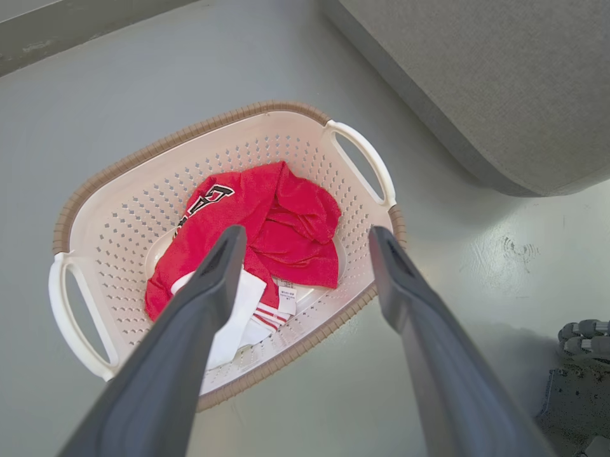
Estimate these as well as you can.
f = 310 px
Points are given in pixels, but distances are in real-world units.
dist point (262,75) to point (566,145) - 16.7 in.
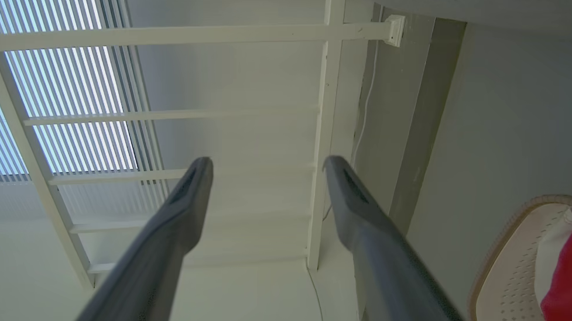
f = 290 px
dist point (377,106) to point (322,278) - 27.9 in.
